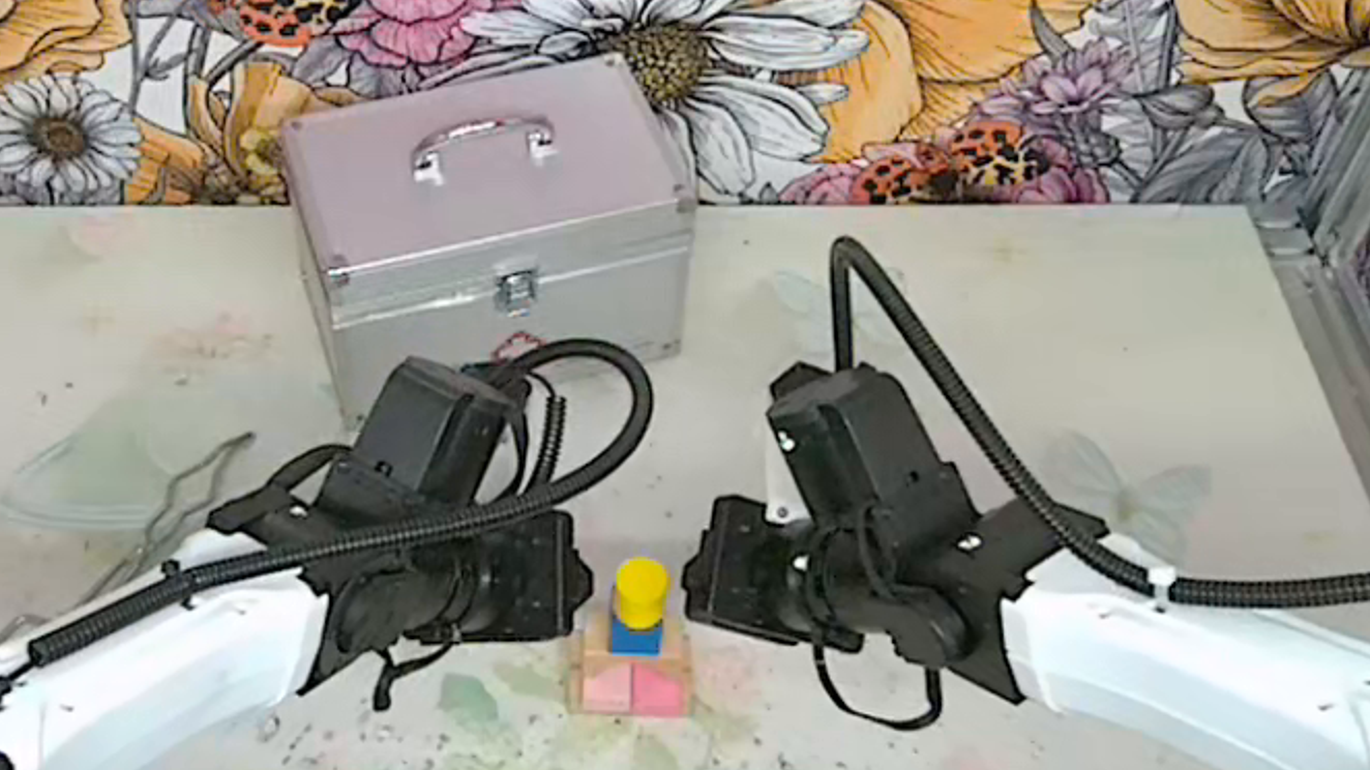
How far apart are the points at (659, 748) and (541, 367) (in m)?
0.28
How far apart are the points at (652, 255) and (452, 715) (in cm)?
32.7
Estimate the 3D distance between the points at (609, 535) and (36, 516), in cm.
38.6
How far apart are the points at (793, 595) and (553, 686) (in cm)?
24.3
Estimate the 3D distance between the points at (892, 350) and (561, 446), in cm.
48.7
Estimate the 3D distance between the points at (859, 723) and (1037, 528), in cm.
18.7
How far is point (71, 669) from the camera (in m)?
0.53
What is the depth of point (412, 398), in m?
0.71
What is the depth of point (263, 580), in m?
0.61
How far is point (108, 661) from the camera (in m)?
0.54
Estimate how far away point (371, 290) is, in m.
1.00
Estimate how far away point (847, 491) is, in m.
0.72
